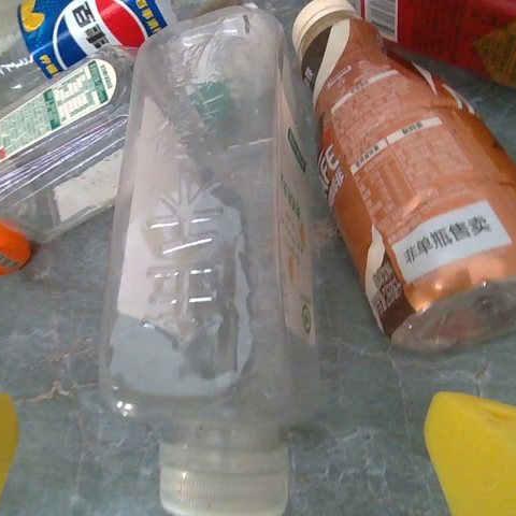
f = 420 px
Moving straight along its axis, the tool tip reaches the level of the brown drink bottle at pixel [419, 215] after 43 mm.
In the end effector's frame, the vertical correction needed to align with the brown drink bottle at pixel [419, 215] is 31 mm up.
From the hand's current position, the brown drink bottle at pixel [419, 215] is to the right.
